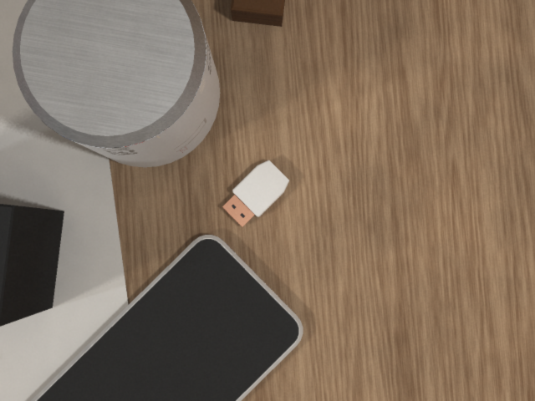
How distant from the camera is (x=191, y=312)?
1.413ft

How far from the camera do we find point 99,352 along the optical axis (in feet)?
1.411

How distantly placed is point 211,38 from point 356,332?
0.165 meters

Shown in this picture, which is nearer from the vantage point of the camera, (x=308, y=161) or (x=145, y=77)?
(x=145, y=77)

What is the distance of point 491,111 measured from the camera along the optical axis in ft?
1.455

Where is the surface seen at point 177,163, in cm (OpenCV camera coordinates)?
(-4.5, -1.9, 44.2)

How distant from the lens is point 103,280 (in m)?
0.439

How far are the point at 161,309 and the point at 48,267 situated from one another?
5.8cm

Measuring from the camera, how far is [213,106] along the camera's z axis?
411mm

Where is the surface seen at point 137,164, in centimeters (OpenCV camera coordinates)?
(-6.1, -1.7, 41.6)

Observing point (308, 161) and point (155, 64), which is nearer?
point (155, 64)

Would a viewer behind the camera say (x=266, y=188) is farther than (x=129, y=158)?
Yes

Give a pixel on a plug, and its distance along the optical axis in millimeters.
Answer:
(256,192), 433 millimeters

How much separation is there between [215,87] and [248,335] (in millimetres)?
122

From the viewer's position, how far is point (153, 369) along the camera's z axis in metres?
0.430

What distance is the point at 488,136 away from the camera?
17.44 inches

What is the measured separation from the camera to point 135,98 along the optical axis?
0.332 m

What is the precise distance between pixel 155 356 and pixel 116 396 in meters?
0.027
